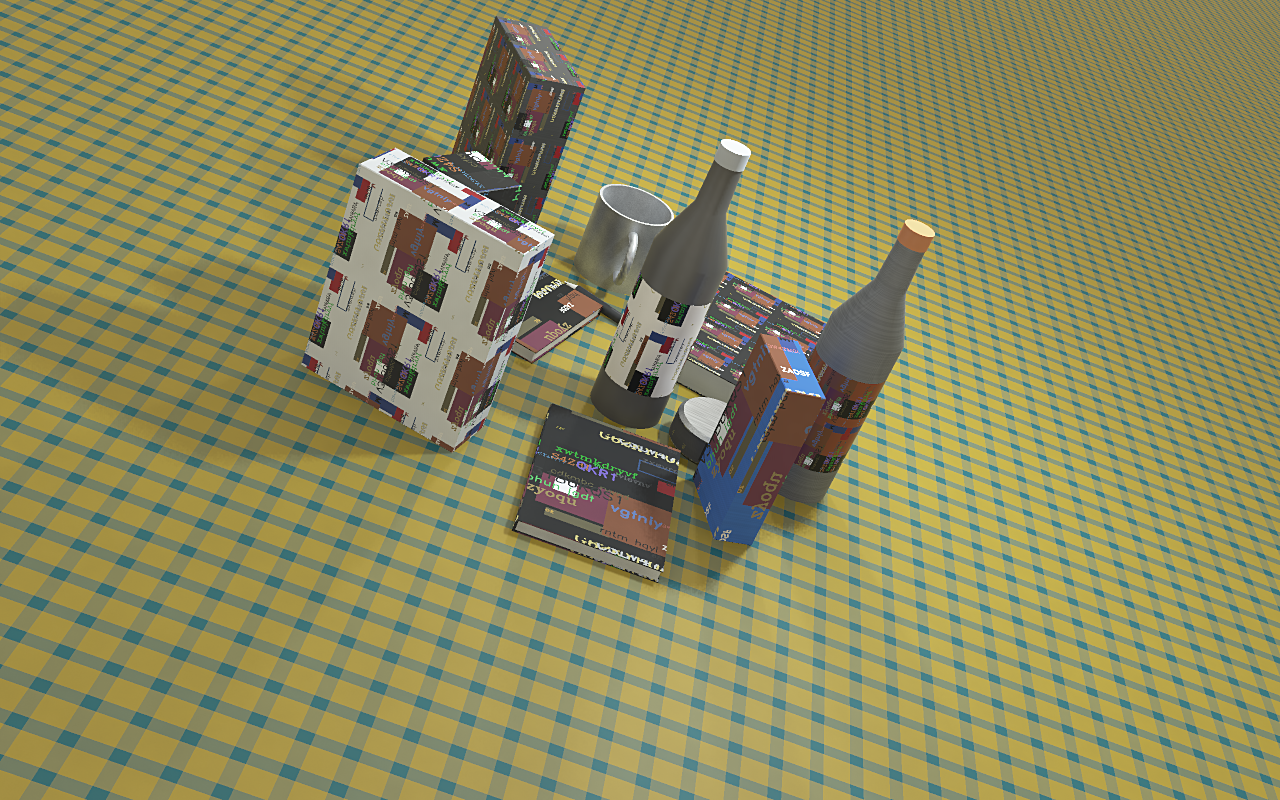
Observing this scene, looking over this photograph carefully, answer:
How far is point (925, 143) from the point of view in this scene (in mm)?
2581

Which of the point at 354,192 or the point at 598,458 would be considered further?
the point at 598,458

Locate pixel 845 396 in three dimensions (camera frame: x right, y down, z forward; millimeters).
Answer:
(196, -3, 1452)

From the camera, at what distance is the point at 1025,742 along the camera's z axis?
133.1 centimetres

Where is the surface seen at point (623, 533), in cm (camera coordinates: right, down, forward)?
(-1.5, 11.8, 135.0)

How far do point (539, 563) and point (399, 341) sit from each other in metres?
0.238

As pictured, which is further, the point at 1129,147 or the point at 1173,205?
the point at 1129,147

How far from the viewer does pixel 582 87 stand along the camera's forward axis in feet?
5.407

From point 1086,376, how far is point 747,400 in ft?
2.616

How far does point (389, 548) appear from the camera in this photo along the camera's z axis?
1.243 metres

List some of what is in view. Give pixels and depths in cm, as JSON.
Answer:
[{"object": "mug", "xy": [620, 236], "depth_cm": 170.8}, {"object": "book", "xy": [600, 493], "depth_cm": 138.7}]

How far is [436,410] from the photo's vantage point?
1.368 metres

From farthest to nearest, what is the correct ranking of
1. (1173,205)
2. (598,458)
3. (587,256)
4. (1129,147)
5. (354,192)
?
(1129,147) > (1173,205) > (587,256) > (598,458) > (354,192)

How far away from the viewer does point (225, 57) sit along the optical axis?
1888 millimetres

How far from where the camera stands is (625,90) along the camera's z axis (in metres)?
2.284

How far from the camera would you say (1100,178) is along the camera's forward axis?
2773 mm

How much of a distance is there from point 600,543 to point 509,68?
0.614 m

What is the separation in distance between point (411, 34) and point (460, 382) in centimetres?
97.6
